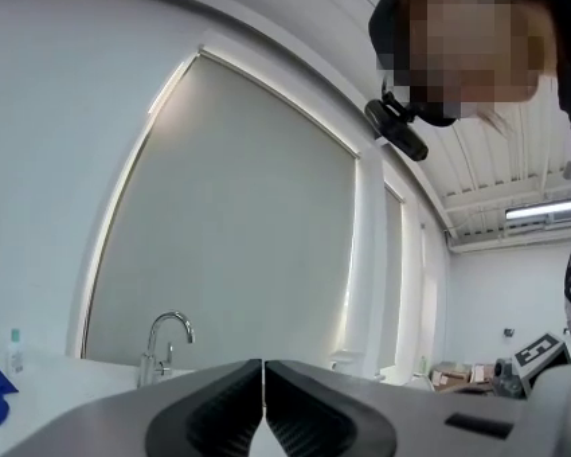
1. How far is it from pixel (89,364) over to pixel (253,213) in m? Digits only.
0.97
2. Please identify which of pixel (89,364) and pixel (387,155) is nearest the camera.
pixel (89,364)
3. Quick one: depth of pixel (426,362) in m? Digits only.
2.20
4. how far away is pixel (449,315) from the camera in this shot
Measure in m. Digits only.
2.95
